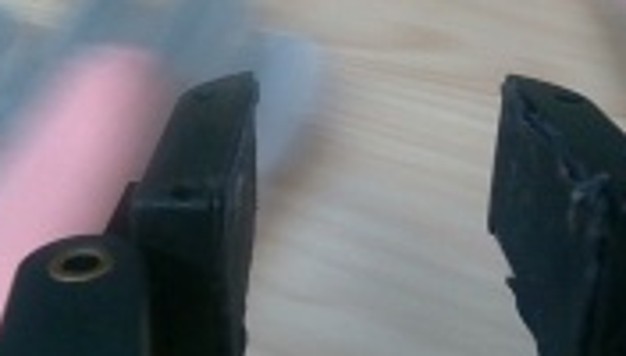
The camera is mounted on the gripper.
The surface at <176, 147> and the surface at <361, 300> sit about 12.8 cm from each other.
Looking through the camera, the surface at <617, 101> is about 23.1 cm away.
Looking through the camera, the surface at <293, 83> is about 24.1 cm away.
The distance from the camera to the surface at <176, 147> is 8.5 cm.
